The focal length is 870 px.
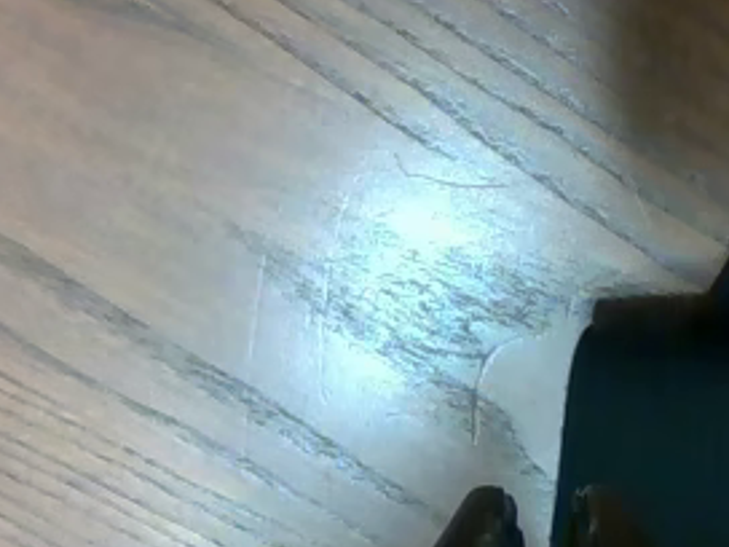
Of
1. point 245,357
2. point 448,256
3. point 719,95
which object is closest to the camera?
point 719,95

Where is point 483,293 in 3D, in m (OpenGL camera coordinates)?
(0.025, -0.004, -0.182)

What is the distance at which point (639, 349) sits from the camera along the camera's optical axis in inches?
6.48

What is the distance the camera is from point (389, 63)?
172 millimetres

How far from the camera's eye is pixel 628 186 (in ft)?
0.544

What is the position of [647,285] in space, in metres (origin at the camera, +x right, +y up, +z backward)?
(0.058, -0.003, -0.171)

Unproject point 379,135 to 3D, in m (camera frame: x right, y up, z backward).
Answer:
(0.004, 0.028, -0.177)

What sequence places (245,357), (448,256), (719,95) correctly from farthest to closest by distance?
(245,357) → (448,256) → (719,95)

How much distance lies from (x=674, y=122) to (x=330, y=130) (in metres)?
0.068

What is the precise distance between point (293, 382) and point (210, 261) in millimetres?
32

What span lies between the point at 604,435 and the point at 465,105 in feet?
0.230

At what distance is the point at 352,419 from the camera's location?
200mm

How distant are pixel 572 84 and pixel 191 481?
0.418 feet

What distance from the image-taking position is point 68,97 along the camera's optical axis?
19.3 cm

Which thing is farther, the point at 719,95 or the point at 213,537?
the point at 213,537

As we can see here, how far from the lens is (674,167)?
0.531 ft

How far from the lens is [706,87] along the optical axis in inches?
6.11

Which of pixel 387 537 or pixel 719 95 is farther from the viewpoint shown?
pixel 387 537

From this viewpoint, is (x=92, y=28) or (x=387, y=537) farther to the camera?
(x=387, y=537)

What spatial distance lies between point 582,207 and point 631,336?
2.8 cm

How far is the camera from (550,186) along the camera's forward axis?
170 millimetres

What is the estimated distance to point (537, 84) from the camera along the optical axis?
0.540ft

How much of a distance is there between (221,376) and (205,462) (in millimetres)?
23
